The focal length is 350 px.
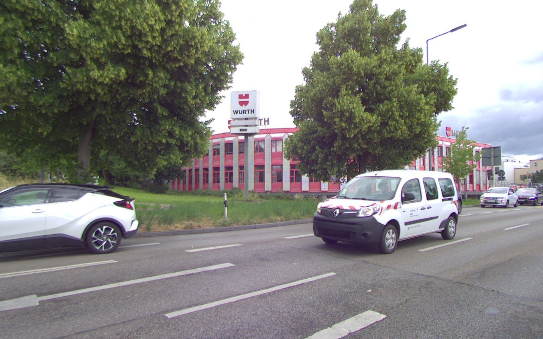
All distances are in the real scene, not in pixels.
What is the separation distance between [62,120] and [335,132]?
12597mm

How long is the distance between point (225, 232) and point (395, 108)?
1069 centimetres

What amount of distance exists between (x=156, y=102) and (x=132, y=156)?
2.68 m

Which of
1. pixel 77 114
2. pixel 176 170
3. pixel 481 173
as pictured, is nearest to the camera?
pixel 77 114

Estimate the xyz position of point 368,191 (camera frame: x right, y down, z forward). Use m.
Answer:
(2.68, 0.57, 9.76)

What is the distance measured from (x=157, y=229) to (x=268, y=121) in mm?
31556

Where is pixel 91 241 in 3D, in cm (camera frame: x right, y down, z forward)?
(-389, 150, 744)

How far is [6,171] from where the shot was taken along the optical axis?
3233 cm

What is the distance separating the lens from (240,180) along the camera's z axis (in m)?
41.9

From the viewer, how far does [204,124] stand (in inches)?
512

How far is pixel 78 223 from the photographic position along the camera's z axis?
7.21 m

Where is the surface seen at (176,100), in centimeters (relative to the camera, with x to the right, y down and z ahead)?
(-302, -212, 1116)

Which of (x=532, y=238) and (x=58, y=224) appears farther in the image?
(x=532, y=238)

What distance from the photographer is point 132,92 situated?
9121 millimetres

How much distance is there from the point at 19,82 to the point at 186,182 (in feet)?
135

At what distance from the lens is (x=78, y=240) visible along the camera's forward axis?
23.5ft

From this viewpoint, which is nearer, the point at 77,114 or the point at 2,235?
the point at 2,235

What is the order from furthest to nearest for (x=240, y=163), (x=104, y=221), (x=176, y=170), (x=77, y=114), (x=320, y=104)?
(x=176, y=170)
(x=240, y=163)
(x=320, y=104)
(x=77, y=114)
(x=104, y=221)

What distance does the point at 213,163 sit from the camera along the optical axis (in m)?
44.2

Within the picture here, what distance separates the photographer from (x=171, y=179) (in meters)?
45.8

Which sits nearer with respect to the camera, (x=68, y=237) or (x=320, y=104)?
(x=68, y=237)

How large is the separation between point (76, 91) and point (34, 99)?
4.19 feet

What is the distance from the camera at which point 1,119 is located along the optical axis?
1096cm
